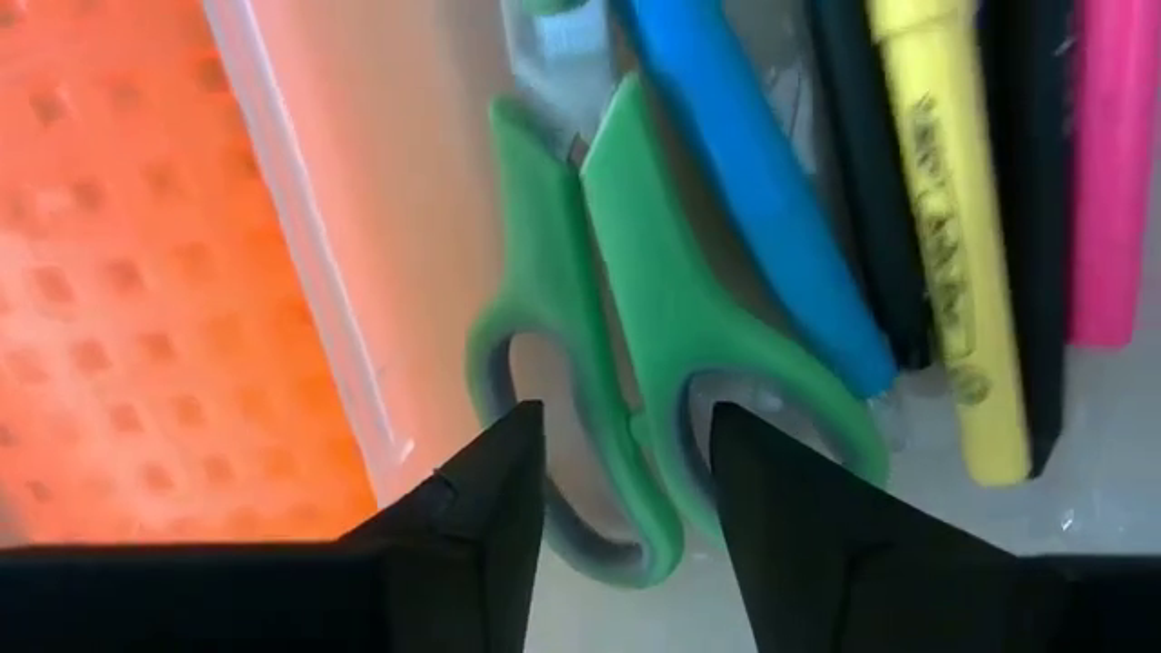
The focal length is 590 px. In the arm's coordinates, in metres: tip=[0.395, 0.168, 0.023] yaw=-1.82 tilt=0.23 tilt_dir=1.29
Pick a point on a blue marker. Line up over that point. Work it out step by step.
Blue marker: pixel (755, 200)
Going straight down, the gripper lands at: (638, 434)
Error right in the image ≈ 0.017 m
Error up in the image ≈ 0.043 m
Image right, in the arm's axes = (cos(yaw), sin(yaw)) = (cos(-1.82), sin(-1.82)) = (-0.247, -0.969)
Image up, in the arm's axes = (-sin(yaw), cos(yaw)) = (0.969, -0.247)
Move = error right * image right + error up * image up = 0.017 * (-0.247, -0.969) + 0.043 * (0.969, -0.247) = (0.037, -0.027) m
New position = tip + move = (0.395, 0.168) + (0.037, -0.027) = (0.432, 0.141) m
Length of the move = sqrt(0.037^2 + (-0.027)^2) = 0.046 m
Lined up before the move (within 0.02 m)? 0.046 >= 0.02, so no
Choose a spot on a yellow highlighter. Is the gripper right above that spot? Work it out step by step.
Yellow highlighter: pixel (944, 216)
Going straight down, the gripper lands at: (638, 434)
Error right in the image ≈ 0.043 m
Error up in the image ≈ 0.041 m
Image right, in the arm's axes = (cos(yaw), sin(yaw)) = (cos(-1.82), sin(-1.82)) = (-0.247, -0.969)
Image up, in the arm's axes = (-sin(yaw), cos(yaw)) = (0.969, -0.247)
Move = error right * image right + error up * image up = 0.043 * (-0.247, -0.969) + 0.041 * (0.969, -0.247) = (0.029, -0.052) m
New position = tip + move = (0.395, 0.168) + (0.029, -0.052) = (0.424, 0.116) m
Length of the move = sqrt(0.029^2 + (-0.052)^2) = 0.060 m
Lined up (within 0.02 m)? 0.060 >= 0.02, so no
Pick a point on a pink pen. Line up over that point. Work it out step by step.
Pink pen: pixel (1111, 164)
Going straight down, the gripper lands at: (638, 434)
Error right in the image ≈ 0.066 m
Error up in the image ≈ 0.048 m
Image right, in the arm's axes = (cos(yaw), sin(yaw)) = (cos(-1.82), sin(-1.82)) = (-0.247, -0.969)
Image up, in the arm's axes = (-sin(yaw), cos(yaw)) = (0.969, -0.247)
Move = error right * image right + error up * image up = 0.066 * (-0.247, -0.969) + 0.048 * (0.969, -0.247) = (0.030, -0.076) m
New position = tip + move = (0.395, 0.168) + (0.030, -0.076) = (0.425, 0.092) m
Length of the move = sqrt(0.030^2 + (-0.076)^2) = 0.082 m
Lined up before the move (within 0.02 m)? 0.082 >= 0.02, so no
